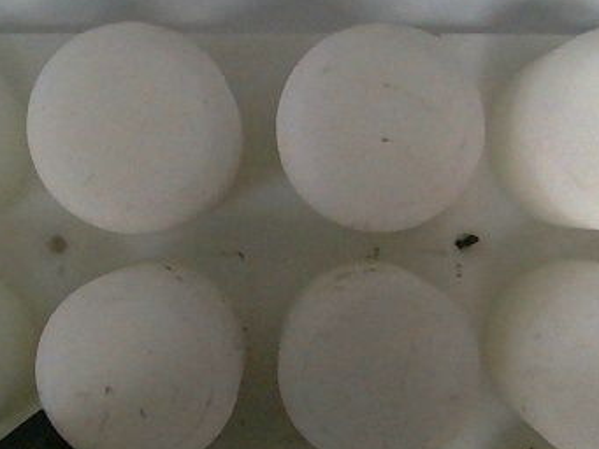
Camera distance of point [213, 432], in mm? 84 mm.
How far does the camera sit from point [497, 174], in mm? 98 mm.
Can you measure point [497, 420] to point [262, 174], in mm? 49 mm.
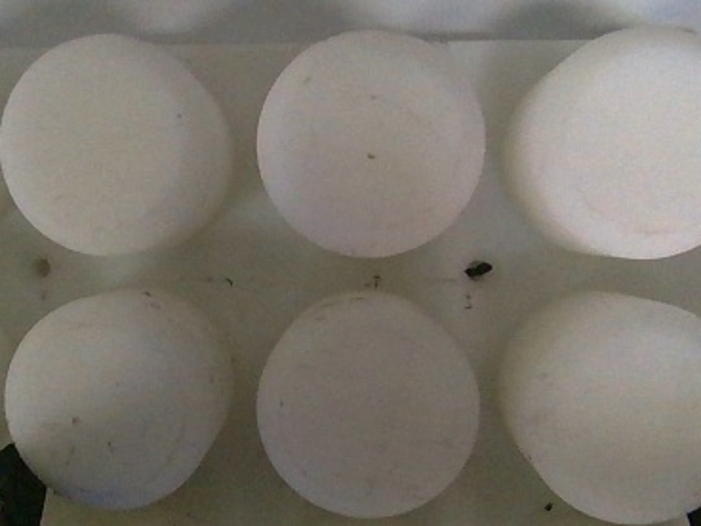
Camera distance of point [551, 159], in mm? 85 mm.
How far does the camera sit from point [482, 39], in mm? 104 mm.
Can you measure point [500, 61] to point [496, 504], in mm? 57 mm.
